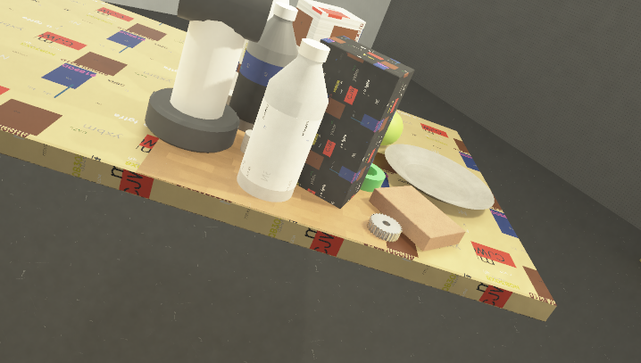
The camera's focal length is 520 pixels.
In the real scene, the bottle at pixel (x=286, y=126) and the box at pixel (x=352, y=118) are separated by 3.3 inches, point to point.
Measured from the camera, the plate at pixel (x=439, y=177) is 32.3 inches away.
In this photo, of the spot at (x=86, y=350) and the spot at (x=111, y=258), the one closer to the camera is the spot at (x=86, y=350).
